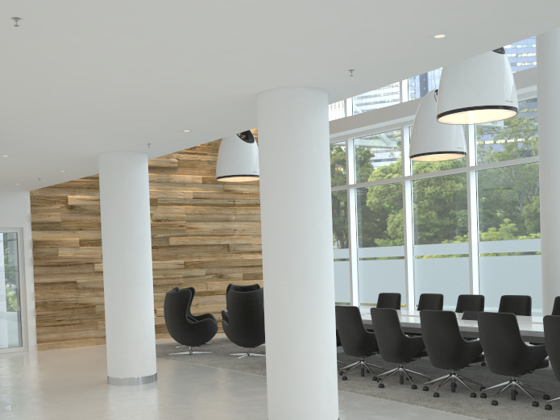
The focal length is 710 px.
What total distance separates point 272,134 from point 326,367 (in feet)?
6.99

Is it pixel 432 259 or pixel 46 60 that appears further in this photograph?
pixel 432 259

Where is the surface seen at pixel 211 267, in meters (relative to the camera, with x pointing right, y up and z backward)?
(-1.53, -1.28, -15.89)

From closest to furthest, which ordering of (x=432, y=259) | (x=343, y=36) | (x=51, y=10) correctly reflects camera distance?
(x=51, y=10) → (x=343, y=36) → (x=432, y=259)

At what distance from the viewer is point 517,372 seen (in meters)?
7.21

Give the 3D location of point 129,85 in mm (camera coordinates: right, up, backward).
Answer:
(-1273, 1040, -6151)

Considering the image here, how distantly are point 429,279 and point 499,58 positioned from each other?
23.7 feet

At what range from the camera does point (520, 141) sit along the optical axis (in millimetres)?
12818

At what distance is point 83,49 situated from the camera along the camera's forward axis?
5101mm

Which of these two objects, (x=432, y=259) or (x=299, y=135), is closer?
(x=299, y=135)

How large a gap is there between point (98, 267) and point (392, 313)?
7892 millimetres

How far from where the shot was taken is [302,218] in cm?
633

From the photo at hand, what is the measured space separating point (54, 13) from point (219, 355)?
8307 mm

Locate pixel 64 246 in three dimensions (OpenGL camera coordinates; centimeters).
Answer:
(-427, -72, -1407)

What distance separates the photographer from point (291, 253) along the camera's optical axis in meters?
6.31

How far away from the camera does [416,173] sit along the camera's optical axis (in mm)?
14687

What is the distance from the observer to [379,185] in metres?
15.5

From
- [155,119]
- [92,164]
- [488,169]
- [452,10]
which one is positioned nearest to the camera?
[452,10]

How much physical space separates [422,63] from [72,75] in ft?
9.08

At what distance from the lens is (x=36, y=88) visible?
6.10 m

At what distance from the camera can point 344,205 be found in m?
16.2

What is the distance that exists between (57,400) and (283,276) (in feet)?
12.4
